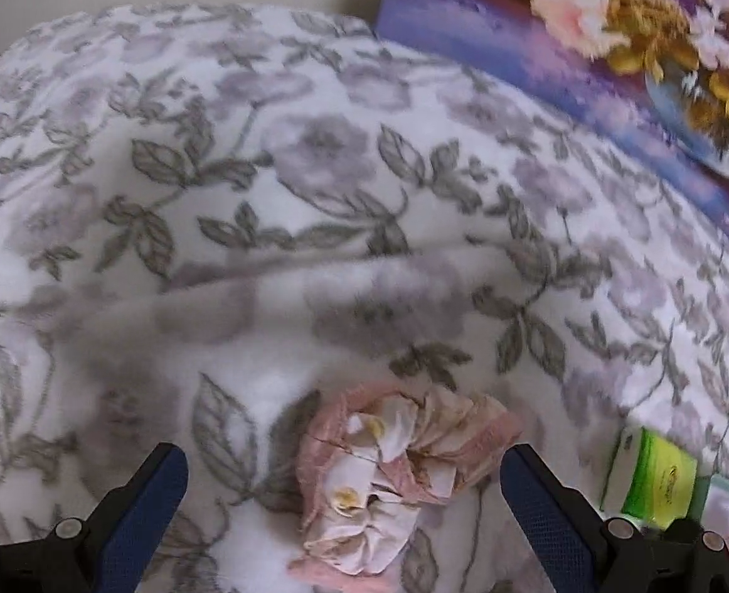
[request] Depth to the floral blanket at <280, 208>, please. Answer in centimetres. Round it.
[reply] 19
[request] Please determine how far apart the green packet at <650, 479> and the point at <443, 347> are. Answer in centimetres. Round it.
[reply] 13
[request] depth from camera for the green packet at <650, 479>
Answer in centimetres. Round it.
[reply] 14
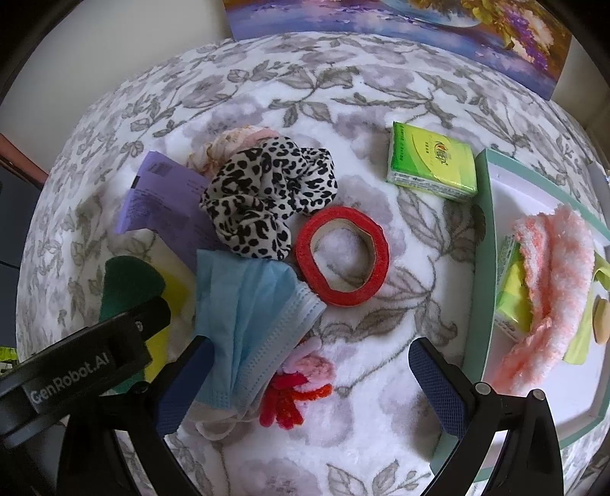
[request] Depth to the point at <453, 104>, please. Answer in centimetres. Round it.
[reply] 16
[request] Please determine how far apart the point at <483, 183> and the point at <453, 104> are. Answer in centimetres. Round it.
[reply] 13
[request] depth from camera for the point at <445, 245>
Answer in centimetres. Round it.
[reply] 14
